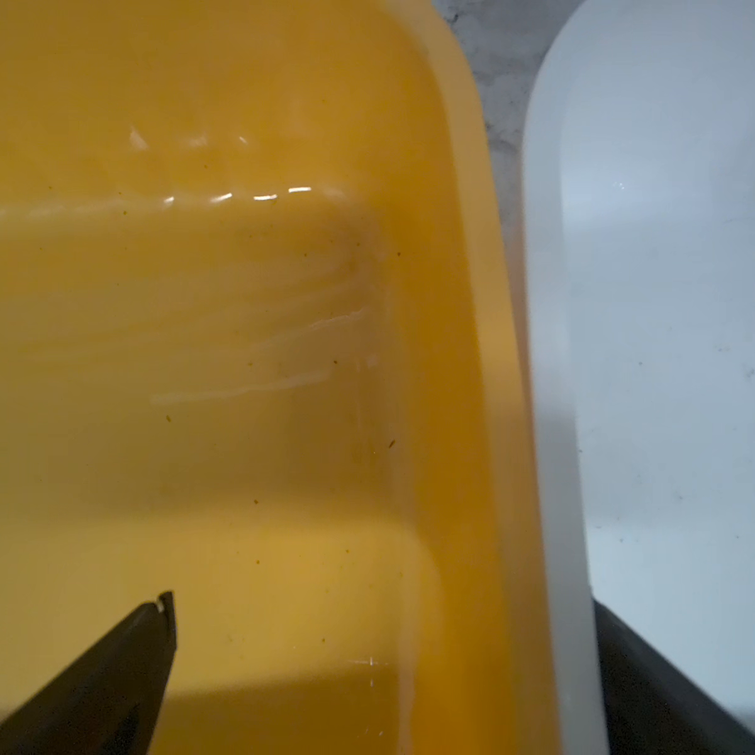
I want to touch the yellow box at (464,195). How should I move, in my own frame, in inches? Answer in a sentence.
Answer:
The displacement from the fingertips to the yellow box at (464,195) in the end-effector frame is 1 in right, 3 in up and 1 in forward.
